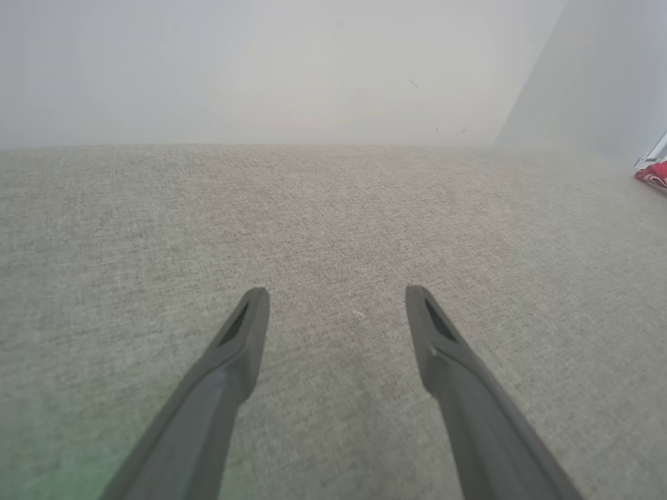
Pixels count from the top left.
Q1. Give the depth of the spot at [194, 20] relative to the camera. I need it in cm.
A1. 30.3 cm

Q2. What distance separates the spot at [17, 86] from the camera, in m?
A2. 0.270 m

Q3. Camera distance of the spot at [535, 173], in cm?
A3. 28.2 cm

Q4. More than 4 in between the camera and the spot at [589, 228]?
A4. yes

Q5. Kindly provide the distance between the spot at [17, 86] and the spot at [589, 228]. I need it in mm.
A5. 450 mm

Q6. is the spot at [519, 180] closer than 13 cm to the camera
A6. no

